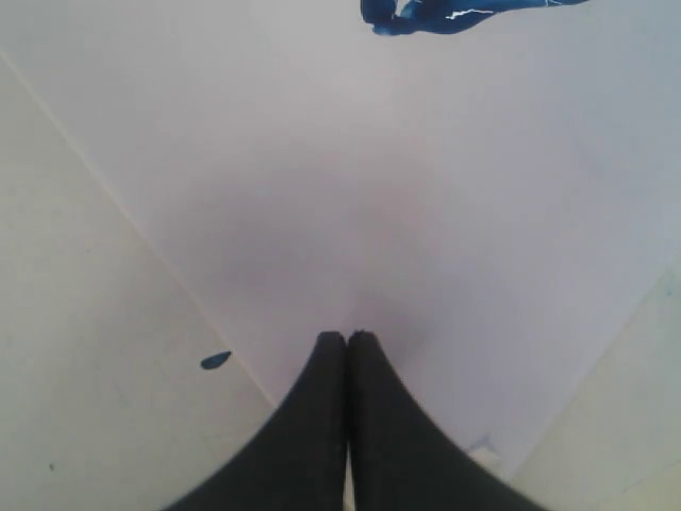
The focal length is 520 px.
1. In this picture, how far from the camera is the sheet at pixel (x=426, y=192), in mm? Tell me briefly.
The sheet at pixel (x=426, y=192) appears at a camera distance of 155 mm.
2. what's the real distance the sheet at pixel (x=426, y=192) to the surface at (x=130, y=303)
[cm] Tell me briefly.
Straight-line distance, the sheet at pixel (x=426, y=192) to the surface at (x=130, y=303): 8.6 cm.
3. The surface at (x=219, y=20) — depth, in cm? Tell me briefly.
Relative to the camera, the surface at (x=219, y=20) sits at a depth of 14.8 cm.
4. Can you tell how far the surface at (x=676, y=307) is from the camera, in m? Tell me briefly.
Relative to the camera, the surface at (x=676, y=307) sits at a depth of 0.172 m.
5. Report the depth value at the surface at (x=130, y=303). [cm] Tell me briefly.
The surface at (x=130, y=303) sits 12.1 cm from the camera.
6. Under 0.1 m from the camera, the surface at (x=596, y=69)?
no
